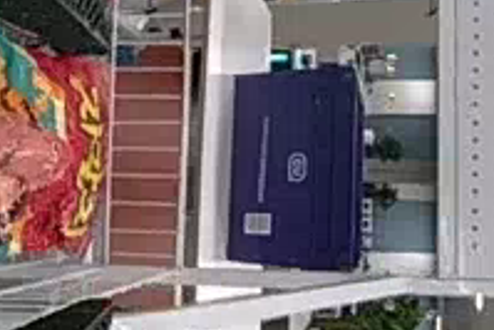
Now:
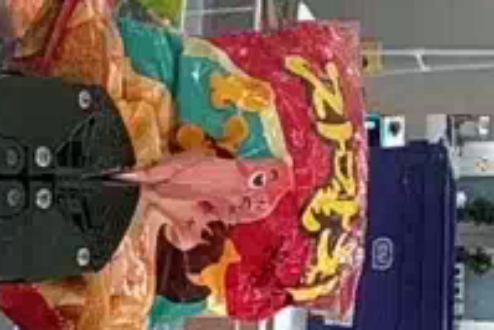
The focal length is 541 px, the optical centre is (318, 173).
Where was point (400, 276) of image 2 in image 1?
[313, 187]
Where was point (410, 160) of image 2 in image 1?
[323, 81]
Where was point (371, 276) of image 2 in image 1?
[287, 188]
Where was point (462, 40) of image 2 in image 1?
out of view
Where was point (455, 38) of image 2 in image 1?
out of view
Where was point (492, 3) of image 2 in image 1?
out of view
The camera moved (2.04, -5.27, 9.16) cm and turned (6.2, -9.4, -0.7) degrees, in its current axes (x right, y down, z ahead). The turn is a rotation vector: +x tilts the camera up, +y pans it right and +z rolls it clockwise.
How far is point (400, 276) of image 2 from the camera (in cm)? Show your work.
Match in image 1: (313, 187)
Lens distortion: small
Corrected for the turn = (313, 187) rotated by (-6.2, 9.4, 0.7) degrees = (402, 247)
Shift in y = 247 − 276 = -29 px
Pixels from centre = 247 − 173 = 74 px
Depth = (focal length × move down − pixels from centre × move ahead) ÷ shift = (541 × (-5.27) − 74 × 9.16) ÷ (-29) = (-2851.07 − 677.84) ÷ (-29) = -3528.91 ÷ (-29) = 121.7 cm
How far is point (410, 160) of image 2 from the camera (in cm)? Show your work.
Match in image 1: (323, 81)
Lens distortion: small
Corrected for the turn = (323, 81) rotated by (-6.2, 9.4, 0.7) degrees = (413, 140)
Shift in y = 140 − 160 = -20 px
Pixels from centre = 140 − 173 = -33 px
Depth = (focal length × move down − pixels from centre × move ahead) ÷ shift = (541 × (-5.27) − (-33) × 9.16) ÷ (-20) = (-2851.07 − (-302.28)) ÷ (-20) = -2548.79 ÷ (-20) = 127.4 cm
